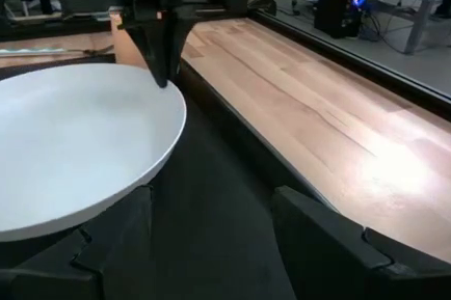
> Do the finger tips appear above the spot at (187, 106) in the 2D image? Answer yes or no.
No.
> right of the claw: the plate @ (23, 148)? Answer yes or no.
No.
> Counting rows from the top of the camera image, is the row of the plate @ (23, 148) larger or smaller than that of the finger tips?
Smaller.
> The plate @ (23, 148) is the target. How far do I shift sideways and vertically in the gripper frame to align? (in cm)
17 centimeters to the left, 6 centimeters down.
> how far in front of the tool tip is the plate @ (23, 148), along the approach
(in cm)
21 centimeters.
